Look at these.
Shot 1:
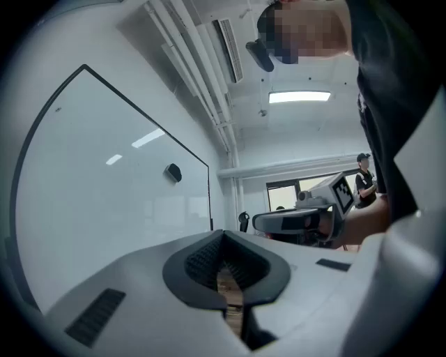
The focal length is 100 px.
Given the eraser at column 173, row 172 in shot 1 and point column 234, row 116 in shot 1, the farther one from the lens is point column 234, row 116 in shot 1.
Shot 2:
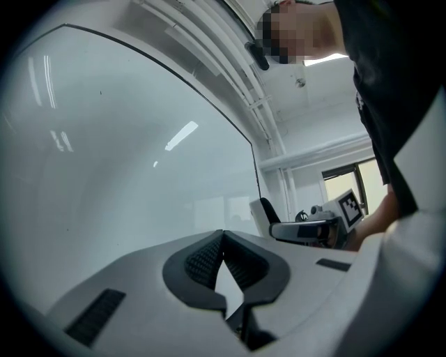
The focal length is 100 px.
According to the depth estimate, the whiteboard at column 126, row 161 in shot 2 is 0.5 ft from the camera.
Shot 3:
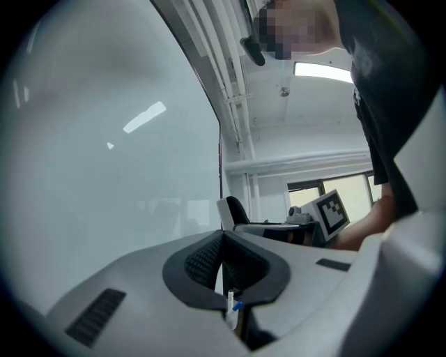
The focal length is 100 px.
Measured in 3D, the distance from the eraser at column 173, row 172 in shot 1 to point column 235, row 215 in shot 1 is 7.2 ft.
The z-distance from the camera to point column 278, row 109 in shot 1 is 7.0 ft.
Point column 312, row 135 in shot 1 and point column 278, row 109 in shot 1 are 4.6 ft apart.
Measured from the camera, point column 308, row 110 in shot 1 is 6.6 ft away.
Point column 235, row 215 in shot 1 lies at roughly 8.1 ft from the camera.
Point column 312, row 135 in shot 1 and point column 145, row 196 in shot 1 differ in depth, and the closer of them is point column 145, row 196 in shot 1.
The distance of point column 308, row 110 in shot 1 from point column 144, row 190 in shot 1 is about 11.7 ft.
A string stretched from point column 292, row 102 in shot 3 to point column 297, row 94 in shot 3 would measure 0.7 ft.
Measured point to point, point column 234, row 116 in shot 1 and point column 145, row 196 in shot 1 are 8.4 ft apart.
